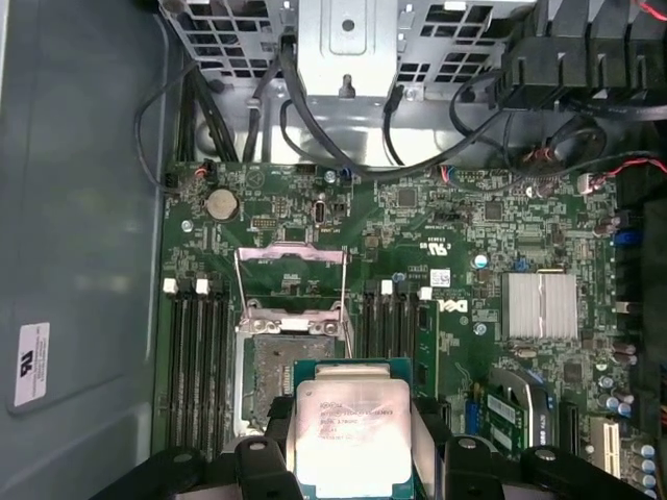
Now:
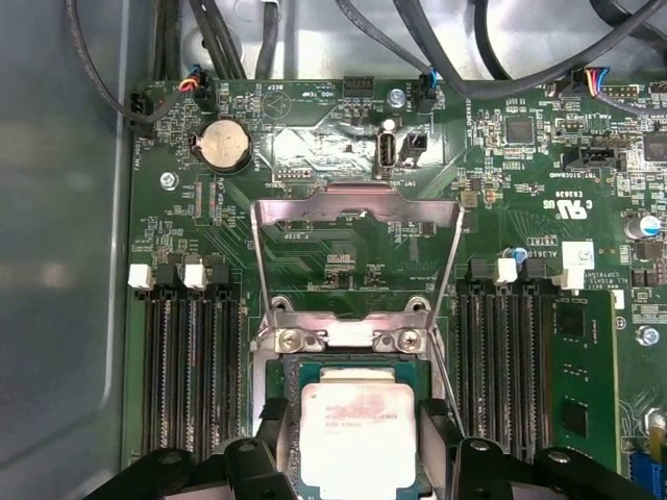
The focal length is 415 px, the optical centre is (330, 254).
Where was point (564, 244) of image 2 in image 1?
[431, 270]
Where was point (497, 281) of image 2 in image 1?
[381, 293]
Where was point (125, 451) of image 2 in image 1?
[157, 390]
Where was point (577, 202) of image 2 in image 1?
[441, 244]
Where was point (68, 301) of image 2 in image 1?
[130, 299]
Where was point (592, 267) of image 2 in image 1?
[448, 285]
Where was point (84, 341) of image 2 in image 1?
[137, 322]
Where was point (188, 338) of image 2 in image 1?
[197, 323]
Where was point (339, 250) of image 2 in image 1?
[291, 271]
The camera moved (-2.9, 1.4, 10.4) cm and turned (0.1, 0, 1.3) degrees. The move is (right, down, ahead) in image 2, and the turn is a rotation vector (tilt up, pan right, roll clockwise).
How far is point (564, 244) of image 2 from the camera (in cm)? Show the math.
Same point in image 1: (431, 270)
Lens distortion: small
With the camera's turn undone = (431, 270) rotated by (-0.1, 0, -1.3) degrees = (431, 268)
Parallax in x = 431 - 564 = -133 px
Pixels from centre = 431 - 330 = 101 px
Depth = (focal length * move right - pixels from centre * move ahead) / parallax = (415 * (-2.9) - 101 * 10.4) / (-133) = (-1203.5 - 1050.4) / (-133) = -2253.9 / (-133) = 16.9 cm
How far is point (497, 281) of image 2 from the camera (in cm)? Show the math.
Same point in image 1: (381, 293)
Lens distortion: small
With the camera's turn undone = (381, 293) rotated by (-0.1, 0, -1.3) degrees = (382, 293)
Parallax in x = 382 - 497 = -115 px
Pixels from centre = 382 - 330 = 52 px
Depth = (focal length * move right - pixels from centre * move ahead) / parallax = (415 * (-2.9) - 52 * 10.4) / (-115) = (-1203.5 - 540.8) / (-115) = -1744.3 / (-115) = 15.2 cm
